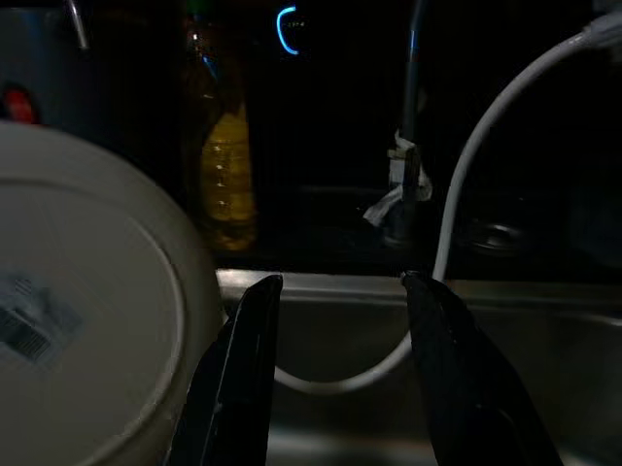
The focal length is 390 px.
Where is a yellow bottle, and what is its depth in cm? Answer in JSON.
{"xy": [225, 157], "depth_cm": 43.8}
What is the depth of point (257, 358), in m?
0.072
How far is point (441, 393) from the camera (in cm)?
7.8
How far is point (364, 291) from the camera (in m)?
0.411
